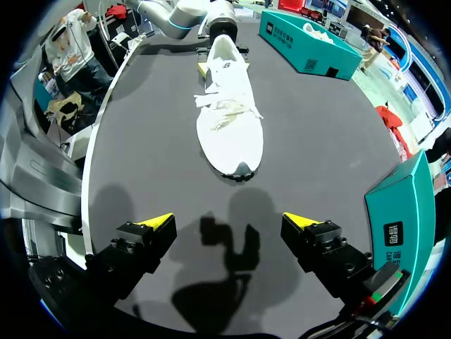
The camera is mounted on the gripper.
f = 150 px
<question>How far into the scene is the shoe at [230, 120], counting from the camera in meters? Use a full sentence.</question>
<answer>The depth of the shoe at [230, 120] is 0.204 metres.</answer>
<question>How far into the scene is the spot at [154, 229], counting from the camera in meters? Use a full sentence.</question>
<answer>The depth of the spot at [154, 229] is 0.076 metres.</answer>
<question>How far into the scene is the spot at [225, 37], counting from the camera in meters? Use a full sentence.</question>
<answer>The depth of the spot at [225, 37] is 0.232 metres.</answer>
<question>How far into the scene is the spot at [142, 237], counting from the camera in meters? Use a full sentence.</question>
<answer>The depth of the spot at [142, 237] is 0.060 metres.</answer>
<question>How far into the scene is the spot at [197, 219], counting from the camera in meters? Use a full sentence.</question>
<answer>The depth of the spot at [197, 219] is 0.218 metres.</answer>
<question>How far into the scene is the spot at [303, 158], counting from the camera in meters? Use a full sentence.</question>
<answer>The depth of the spot at [303, 158] is 0.260 metres.</answer>
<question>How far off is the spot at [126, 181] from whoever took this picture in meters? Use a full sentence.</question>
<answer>Judging by eye, the spot at [126, 181] is 0.240 metres from the camera.</answer>
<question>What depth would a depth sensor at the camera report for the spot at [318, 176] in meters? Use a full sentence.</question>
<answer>The spot at [318, 176] is at a depth of 0.246 metres.</answer>
